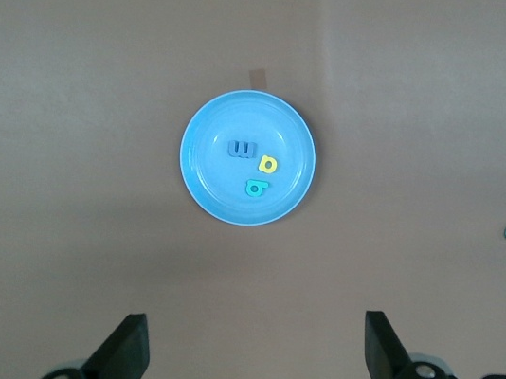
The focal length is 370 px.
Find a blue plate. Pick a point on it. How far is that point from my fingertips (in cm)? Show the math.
Where the fingertips would meet: at (258, 319), depth ≈ 16.4 cm
Blue plate: at (247, 157), depth ≈ 55.2 cm
Ahead = object depth − fingertip depth = 55.2 − 16.4 = 38.8 cm
Right of the fingertips ≈ -4.0 cm
Down from the fingertips ≈ -9.6 cm
Straight-line distance = √(ahead² + right² + down²) = √(38.8² + (-4.0)² + (-9.6)²) = 40.2 cm
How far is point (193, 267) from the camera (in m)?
0.579
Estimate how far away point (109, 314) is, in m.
0.589
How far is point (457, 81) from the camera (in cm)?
54.4
